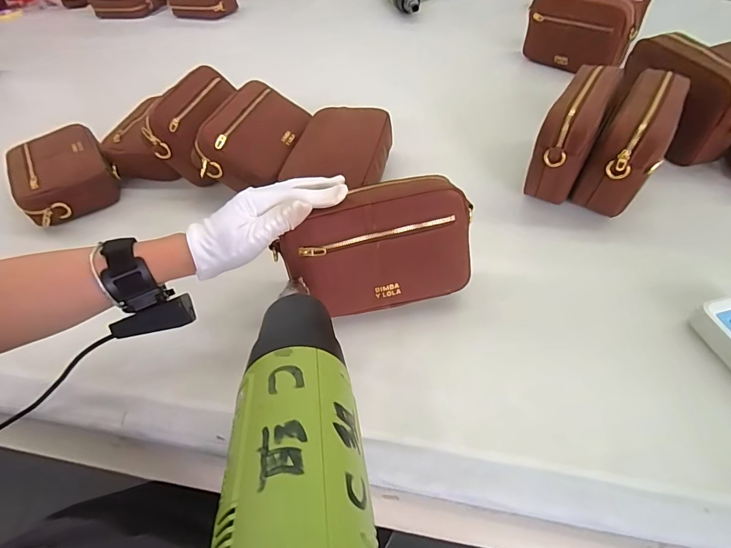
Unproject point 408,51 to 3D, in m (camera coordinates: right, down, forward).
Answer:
(0.120, -0.622, 1.121)

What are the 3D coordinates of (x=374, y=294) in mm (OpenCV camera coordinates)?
(9, 22, 428)

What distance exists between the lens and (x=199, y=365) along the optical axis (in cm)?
42.5

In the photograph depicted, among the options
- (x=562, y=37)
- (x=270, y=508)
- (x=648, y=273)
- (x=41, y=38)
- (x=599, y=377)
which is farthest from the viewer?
(x=41, y=38)

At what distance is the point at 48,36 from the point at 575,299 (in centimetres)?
148.0

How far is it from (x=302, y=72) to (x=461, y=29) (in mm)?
464

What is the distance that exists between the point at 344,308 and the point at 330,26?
1.138 m

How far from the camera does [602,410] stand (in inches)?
14.74

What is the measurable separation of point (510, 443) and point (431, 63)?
98.7 cm

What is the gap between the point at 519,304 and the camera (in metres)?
0.453

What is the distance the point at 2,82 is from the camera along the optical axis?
948mm

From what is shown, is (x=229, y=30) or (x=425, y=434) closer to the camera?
(x=425, y=434)

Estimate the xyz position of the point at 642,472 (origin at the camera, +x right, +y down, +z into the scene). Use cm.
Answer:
(23.0, 16.5, 33.3)

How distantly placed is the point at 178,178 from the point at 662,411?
0.702 meters

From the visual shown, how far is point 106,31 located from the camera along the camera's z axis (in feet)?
3.773

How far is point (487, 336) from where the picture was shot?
43.2cm

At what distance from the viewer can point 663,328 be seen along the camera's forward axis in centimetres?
41.7

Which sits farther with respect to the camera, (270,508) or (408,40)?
(408,40)

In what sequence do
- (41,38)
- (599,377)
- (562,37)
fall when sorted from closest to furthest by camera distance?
(599,377)
(562,37)
(41,38)

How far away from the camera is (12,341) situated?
1.075 ft

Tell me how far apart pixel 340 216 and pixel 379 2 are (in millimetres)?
1120

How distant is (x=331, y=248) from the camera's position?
392 millimetres

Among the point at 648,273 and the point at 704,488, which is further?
the point at 648,273
